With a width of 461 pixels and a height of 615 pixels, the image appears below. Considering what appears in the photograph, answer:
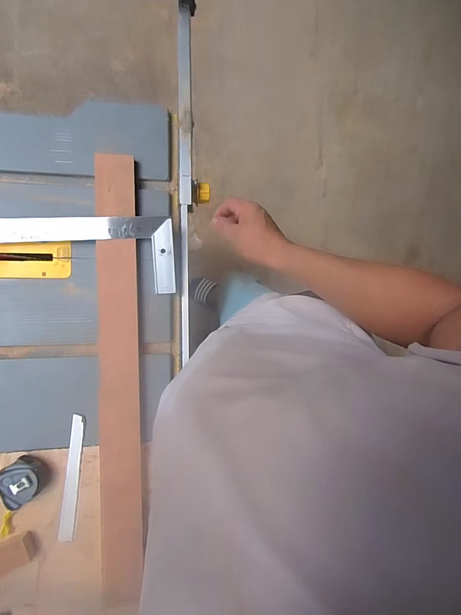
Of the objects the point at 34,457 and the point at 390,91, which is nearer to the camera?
the point at 34,457

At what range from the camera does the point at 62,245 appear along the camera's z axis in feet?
1.811

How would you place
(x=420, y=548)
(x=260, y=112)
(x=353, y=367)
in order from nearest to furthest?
(x=420, y=548), (x=353, y=367), (x=260, y=112)

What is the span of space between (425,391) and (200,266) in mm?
1352

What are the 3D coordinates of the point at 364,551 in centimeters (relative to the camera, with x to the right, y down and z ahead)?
(6.3, 11.4, 15.0)

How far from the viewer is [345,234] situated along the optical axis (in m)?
1.460

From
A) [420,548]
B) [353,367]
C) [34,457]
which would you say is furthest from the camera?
[34,457]

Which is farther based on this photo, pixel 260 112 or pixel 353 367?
pixel 260 112

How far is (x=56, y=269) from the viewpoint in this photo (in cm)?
55.1

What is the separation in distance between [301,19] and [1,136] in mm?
1500

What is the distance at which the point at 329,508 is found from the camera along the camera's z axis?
0.171 m

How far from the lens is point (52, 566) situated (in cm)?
54.2

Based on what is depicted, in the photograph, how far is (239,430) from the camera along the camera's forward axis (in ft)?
0.826

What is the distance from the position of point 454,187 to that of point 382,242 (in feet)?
1.397

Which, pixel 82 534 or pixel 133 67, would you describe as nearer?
pixel 82 534

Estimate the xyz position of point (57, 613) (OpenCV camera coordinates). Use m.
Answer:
(-0.295, 0.521, 0.545)

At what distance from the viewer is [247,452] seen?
233 mm

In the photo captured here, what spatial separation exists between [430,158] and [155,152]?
1.400m

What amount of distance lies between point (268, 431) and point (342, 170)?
147.5cm

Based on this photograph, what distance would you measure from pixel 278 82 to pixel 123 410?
1.418 meters

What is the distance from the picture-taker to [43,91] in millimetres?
1404

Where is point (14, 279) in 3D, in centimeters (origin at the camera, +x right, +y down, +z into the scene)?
(-36.5, -4.7, 54.0)

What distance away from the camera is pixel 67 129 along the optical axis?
0.568 metres
